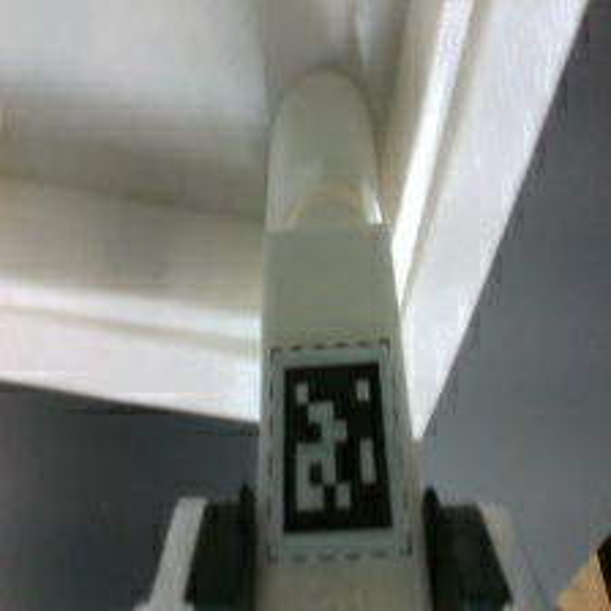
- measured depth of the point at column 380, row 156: 5.5 inches
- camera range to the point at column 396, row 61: 5.1 inches
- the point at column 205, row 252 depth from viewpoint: 5.7 inches
